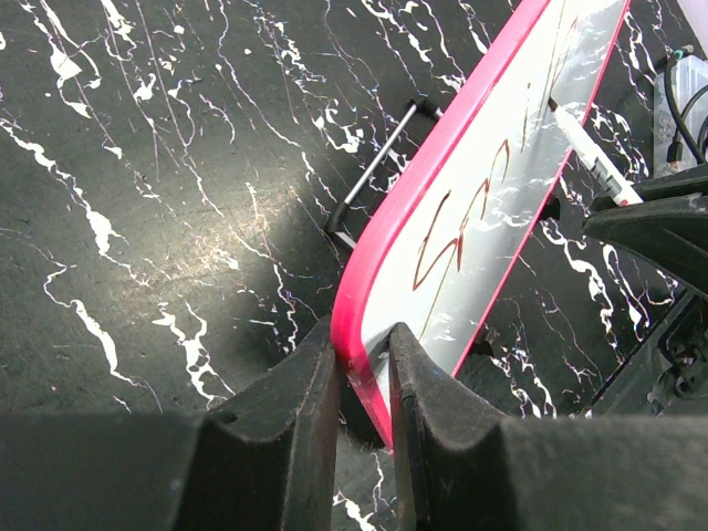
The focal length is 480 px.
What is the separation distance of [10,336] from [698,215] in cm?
36.7

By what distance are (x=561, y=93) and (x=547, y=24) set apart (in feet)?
0.289

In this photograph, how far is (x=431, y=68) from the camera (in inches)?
16.81

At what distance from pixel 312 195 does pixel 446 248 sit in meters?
0.220

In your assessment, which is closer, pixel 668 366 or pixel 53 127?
pixel 53 127

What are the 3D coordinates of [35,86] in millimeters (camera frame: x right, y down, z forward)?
(-199, -112, 304)

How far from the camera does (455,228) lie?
0.157 meters

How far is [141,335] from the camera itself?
305mm

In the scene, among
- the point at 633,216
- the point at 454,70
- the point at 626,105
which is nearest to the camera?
the point at 633,216

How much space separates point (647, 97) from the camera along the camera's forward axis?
1.787ft

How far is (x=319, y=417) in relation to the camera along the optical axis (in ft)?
0.272

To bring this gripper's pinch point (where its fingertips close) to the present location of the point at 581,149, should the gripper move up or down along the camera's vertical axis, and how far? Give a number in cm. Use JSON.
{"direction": "up", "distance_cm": 7.5}

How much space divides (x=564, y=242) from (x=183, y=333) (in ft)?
1.160

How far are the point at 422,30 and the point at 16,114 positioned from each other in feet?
1.056

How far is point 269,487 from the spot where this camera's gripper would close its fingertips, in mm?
99

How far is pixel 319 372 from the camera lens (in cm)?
9.9

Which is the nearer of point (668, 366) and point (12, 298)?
point (12, 298)

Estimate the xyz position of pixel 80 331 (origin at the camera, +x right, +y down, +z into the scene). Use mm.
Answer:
(-166, 40, 293)

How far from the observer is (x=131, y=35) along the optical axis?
33.1 centimetres

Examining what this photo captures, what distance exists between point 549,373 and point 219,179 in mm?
326

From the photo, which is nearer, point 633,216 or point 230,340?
point 633,216

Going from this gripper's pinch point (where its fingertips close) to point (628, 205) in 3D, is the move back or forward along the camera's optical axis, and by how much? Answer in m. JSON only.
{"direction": "forward", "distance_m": 0.089}

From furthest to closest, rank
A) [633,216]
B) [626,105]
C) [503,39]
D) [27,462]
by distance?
[626,105]
[633,216]
[503,39]
[27,462]

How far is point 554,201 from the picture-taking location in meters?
0.441

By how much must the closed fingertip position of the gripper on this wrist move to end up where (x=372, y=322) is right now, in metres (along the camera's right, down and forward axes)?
(0.002, -0.005, -0.032)

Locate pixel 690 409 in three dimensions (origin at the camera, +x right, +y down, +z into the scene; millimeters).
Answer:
(361, 155, 492)

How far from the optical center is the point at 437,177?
0.112 meters
